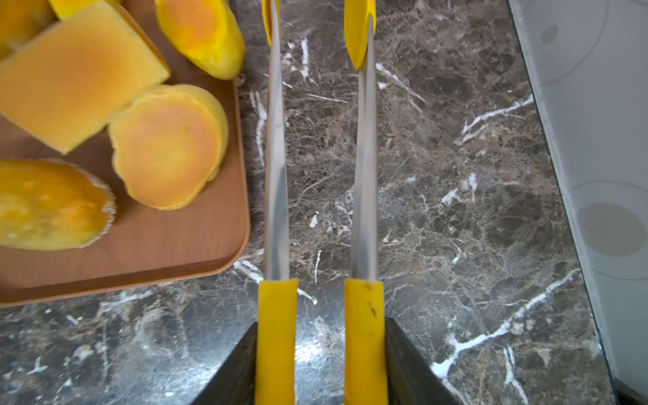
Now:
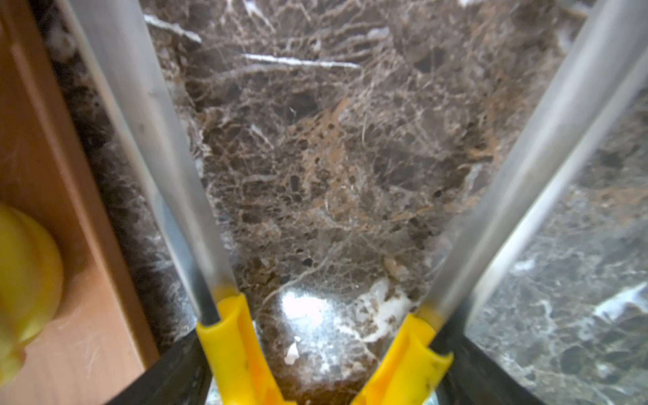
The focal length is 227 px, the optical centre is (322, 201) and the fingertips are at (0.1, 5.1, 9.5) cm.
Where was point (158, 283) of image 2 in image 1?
[253, 181]
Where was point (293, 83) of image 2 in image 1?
[324, 104]
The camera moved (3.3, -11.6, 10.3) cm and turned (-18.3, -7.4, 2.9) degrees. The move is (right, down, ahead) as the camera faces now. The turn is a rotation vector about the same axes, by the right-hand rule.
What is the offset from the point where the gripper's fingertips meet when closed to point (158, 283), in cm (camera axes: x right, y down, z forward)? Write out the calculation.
Match in image 1: (253, 181)
Lens distortion: small
Corrected for the turn = (253, 181) rotated by (18.3, 7.4, -2.9) degrees = (277, 108)
Disparity in y = 108 - 283 = -175 px
Pixels from centre = 108 - 201 = -93 px
Depth = (focal length * move down - pixels from centre * move ahead) / disparity = (227 * (-11.6) - (-93) * 10.3) / (-175) = (-2633.2 - (-957.9)) / (-175) = -1675.3 / (-175) = 9.6 cm
Right of the camera ≈ -6.9 cm
Down from the camera ≈ 3.2 cm
From the fingertips = (right, down, depth) - fingertips = (-6.9, 3.2, 9.6) - (0.1, 5.1, 9.5) = (-7.0, -1.9, 0.1) cm
If I closed now, would that point be between the fingertips? no
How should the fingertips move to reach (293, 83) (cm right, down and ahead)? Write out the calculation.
Match in image 1: (324, 104)
Lens distortion: small, but non-square pixels can throw off triangulation
Depth ≈ 8.1 cm
Right of the camera ≈ -1.1 cm
Down from the camera ≈ -3.9 cm
From the fingertips = (right, down, depth) - fingertips = (-1.1, -3.9, 8.1) - (0.1, 5.1, 9.5) = (-1.2, -9.0, -1.4) cm
If I closed now, would that point be between the fingertips? no
